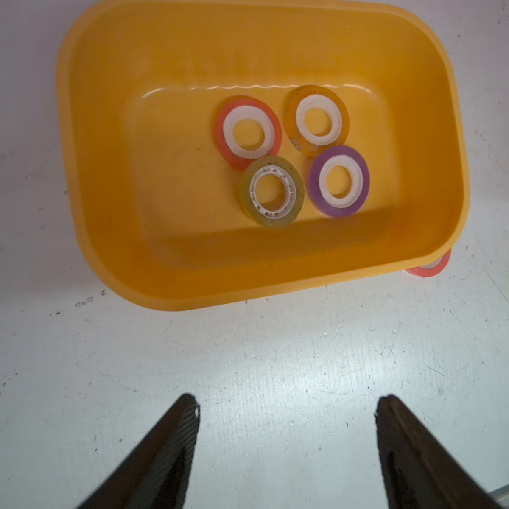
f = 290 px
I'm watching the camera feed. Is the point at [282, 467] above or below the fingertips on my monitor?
Below.

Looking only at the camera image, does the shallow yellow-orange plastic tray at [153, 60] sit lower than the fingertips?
No.

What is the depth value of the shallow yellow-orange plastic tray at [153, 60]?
19.7 cm.

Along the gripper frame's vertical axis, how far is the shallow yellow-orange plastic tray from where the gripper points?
10.9 cm up.

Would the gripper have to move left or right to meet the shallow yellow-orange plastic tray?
Left.

